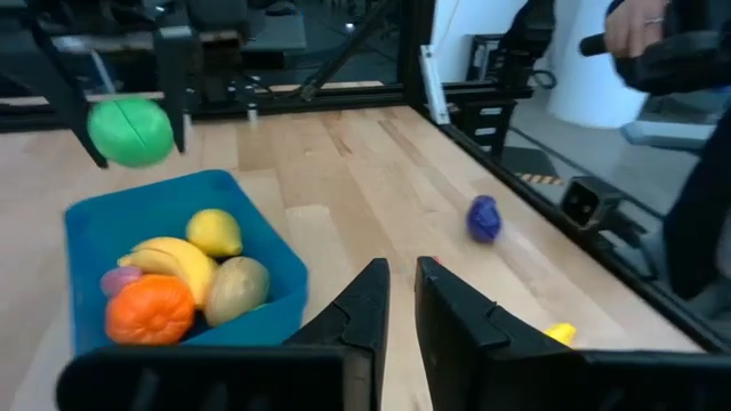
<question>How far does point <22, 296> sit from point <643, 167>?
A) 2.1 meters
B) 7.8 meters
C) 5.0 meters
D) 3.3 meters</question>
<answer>D)</answer>
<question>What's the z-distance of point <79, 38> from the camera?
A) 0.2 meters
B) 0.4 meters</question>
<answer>A)</answer>
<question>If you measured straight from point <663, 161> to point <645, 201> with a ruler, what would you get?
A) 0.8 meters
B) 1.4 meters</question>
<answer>A)</answer>
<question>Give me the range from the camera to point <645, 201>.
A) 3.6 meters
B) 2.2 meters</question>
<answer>B)</answer>
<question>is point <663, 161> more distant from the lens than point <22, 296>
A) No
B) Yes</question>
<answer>B)</answer>
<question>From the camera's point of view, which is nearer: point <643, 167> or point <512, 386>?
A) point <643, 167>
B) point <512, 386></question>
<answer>B)</answer>
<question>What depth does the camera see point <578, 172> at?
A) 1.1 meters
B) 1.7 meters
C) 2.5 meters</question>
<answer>C)</answer>
